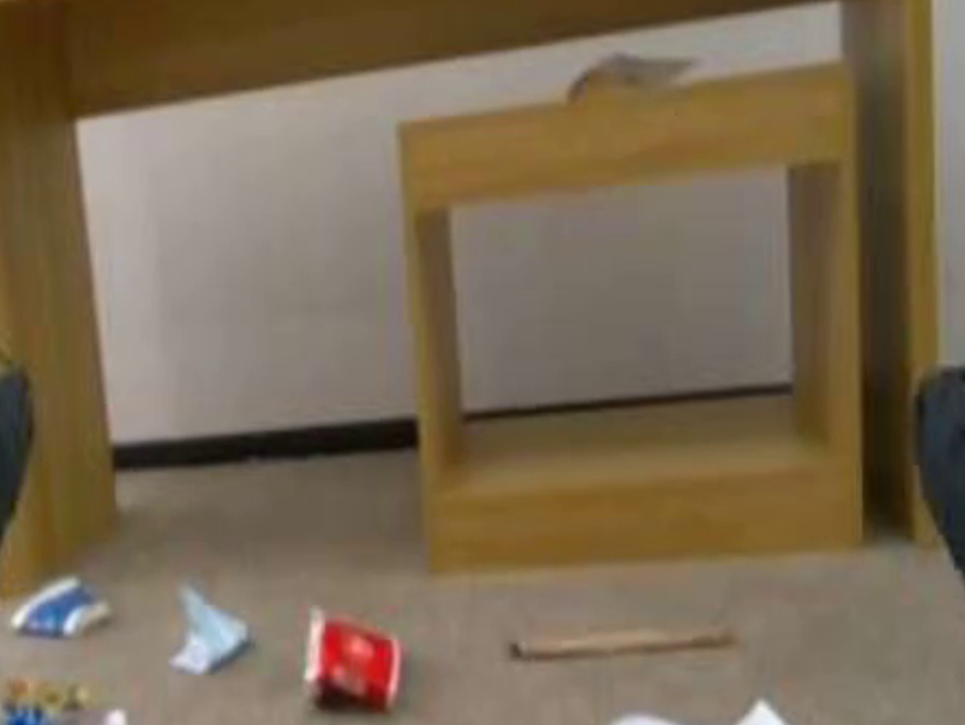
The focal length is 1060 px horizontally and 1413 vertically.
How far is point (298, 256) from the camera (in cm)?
215.3
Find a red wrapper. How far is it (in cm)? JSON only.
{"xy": [352, 667], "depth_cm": 115.5}
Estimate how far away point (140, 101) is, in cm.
186.9
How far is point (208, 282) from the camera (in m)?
2.195
